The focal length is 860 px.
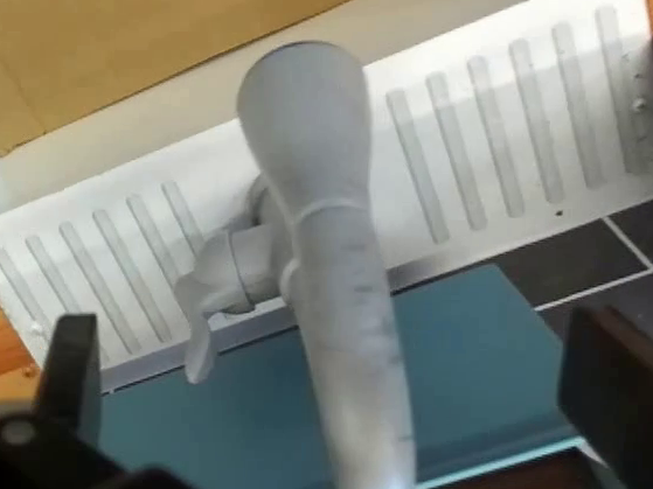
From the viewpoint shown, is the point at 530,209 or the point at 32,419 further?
the point at 530,209

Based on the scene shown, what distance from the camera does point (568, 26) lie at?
38.8cm

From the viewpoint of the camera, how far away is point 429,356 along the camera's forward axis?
336mm

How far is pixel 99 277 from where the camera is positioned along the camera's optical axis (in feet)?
1.38

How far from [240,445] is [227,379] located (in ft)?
0.15

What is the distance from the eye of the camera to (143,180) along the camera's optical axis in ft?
1.29

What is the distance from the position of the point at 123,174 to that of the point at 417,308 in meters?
0.15

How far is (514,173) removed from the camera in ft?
1.38

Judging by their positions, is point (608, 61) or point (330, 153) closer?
point (330, 153)

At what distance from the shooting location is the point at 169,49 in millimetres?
460

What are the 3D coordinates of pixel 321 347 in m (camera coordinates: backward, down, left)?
(-0.263, 0.031, 0.002)

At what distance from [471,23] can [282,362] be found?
166 millimetres

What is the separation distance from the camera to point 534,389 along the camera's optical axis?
0.988 feet

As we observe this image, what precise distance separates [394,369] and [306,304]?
3.3 centimetres

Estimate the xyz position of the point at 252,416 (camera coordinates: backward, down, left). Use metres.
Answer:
(-0.339, 0.068, 0.029)

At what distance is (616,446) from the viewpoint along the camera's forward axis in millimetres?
152

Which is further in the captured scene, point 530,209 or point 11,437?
point 530,209

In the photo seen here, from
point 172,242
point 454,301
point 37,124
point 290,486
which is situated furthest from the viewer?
point 37,124

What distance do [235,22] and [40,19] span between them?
104mm

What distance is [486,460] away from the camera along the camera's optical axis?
277mm

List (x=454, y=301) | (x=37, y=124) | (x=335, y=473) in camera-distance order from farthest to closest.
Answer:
(x=37, y=124), (x=454, y=301), (x=335, y=473)

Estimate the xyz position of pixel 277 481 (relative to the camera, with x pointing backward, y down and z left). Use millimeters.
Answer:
(-303, 84, 18)

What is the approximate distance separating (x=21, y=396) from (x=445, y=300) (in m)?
0.23
